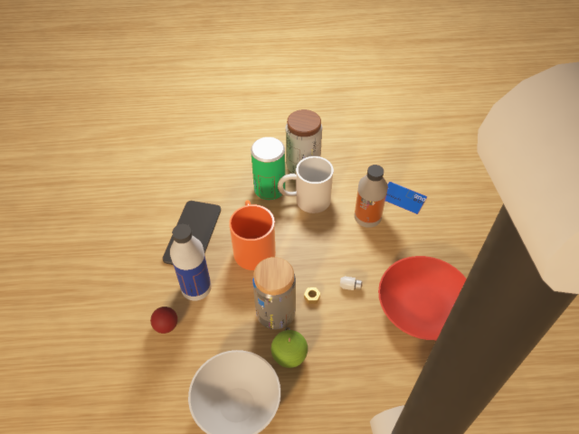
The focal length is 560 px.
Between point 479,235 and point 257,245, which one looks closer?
point 257,245

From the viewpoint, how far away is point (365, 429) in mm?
868

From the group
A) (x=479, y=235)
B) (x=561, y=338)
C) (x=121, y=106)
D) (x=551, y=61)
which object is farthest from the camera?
(x=551, y=61)

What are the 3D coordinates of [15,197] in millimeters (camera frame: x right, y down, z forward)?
(-568, -40, 1161)

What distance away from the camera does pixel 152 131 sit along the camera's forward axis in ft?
4.201

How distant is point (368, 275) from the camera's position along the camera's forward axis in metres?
1.041

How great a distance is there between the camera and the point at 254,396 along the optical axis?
2.942 ft

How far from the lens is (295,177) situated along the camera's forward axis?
108.9 centimetres

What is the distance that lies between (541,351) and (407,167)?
0.457 meters

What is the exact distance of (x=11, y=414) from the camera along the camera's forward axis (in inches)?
34.87

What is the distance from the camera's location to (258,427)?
85.0 centimetres

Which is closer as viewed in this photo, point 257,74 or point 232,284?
point 232,284

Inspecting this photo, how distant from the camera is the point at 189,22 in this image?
1.547m

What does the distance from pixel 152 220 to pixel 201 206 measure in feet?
0.331

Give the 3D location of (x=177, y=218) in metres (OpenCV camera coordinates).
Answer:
(-0.225, 0.003, 1.126)

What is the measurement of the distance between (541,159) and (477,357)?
197 mm

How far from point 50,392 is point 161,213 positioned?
15.38 inches
